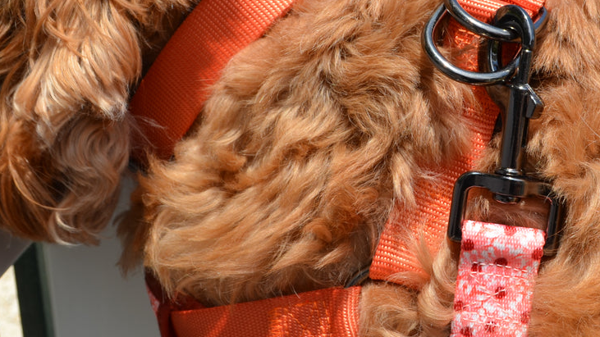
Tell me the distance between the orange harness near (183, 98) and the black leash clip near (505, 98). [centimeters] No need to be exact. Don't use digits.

Eleven centimetres

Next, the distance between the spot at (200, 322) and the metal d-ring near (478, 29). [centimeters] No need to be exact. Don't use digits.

Fifteen centimetres

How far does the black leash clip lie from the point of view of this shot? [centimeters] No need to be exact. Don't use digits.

Thirty centimetres

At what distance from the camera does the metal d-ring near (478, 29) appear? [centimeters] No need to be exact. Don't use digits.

Twenty-eight centimetres

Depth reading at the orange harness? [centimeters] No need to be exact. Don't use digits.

Thirty-two centimetres

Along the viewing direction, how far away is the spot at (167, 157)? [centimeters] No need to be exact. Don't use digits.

Thirty-three centimetres

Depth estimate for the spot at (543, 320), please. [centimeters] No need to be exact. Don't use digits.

Twenty-nine centimetres

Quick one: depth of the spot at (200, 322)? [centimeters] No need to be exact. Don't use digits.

Thirty-three centimetres

